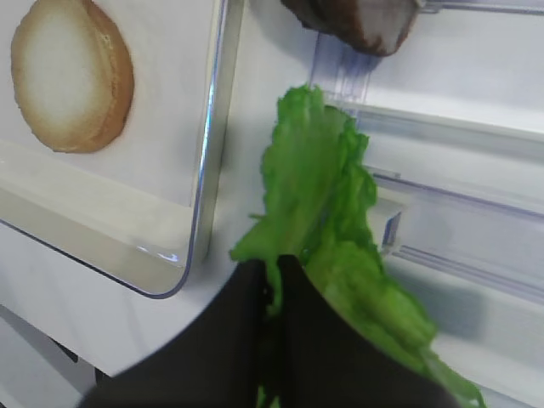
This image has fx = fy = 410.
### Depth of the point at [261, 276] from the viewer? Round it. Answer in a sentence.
The estimated depth of the point at [261, 276] from the camera is 10 centimeters.

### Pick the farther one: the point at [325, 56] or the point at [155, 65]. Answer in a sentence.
Of the point at [325, 56] and the point at [155, 65], the more remote from the camera is the point at [155, 65].

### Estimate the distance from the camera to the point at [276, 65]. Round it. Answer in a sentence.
The estimated depth of the point at [276, 65] from the camera is 20 centimeters.

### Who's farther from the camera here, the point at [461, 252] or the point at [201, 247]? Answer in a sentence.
Of the point at [461, 252] and the point at [201, 247], the one farther from the camera is the point at [201, 247].

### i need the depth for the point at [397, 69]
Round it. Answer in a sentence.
The camera sees the point at [397, 69] at a depth of 18 centimeters.

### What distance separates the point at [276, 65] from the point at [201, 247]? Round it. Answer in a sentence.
The direct distance between the point at [276, 65] and the point at [201, 247] works out to 10 centimeters.

